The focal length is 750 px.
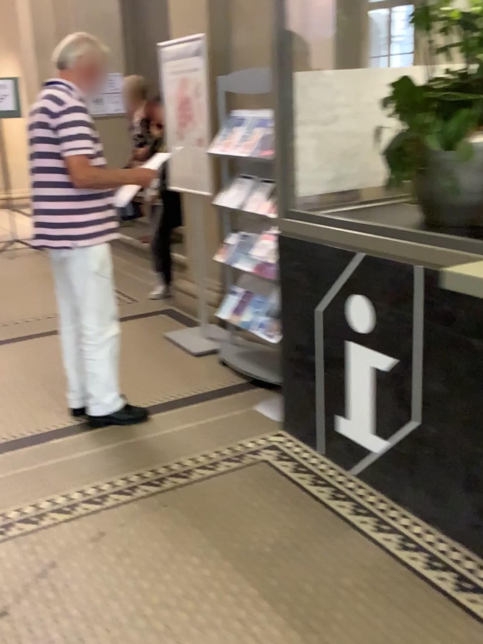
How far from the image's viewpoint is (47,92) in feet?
10.5

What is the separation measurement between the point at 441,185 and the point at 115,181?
140 cm

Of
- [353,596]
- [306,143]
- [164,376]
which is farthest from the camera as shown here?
[164,376]

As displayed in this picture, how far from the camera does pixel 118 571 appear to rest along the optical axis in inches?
97.6

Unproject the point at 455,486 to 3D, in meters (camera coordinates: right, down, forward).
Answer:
(0.71, 0.55, 2.53)

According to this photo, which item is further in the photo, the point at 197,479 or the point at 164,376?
the point at 164,376

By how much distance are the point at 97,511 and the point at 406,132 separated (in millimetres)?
1829

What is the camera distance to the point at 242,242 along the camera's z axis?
420cm

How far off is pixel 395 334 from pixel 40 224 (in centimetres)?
163

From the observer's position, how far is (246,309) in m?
4.18

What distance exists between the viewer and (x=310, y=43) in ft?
12.6

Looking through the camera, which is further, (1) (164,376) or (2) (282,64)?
(1) (164,376)

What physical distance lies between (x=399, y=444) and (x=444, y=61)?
143cm

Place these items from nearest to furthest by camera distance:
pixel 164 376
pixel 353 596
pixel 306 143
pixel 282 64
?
pixel 353 596 < pixel 282 64 < pixel 306 143 < pixel 164 376

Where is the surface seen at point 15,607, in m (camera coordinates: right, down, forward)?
(-0.70, 0.89, 2.31)

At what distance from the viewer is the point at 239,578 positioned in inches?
95.2

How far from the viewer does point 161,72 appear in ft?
15.0

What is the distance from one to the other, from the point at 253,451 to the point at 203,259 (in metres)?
1.54

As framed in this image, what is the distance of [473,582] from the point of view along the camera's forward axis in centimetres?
235

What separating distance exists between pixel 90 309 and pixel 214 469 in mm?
976

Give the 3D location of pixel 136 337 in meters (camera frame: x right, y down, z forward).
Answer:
(-0.69, 0.10, 4.90)

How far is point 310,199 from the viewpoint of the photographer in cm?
323
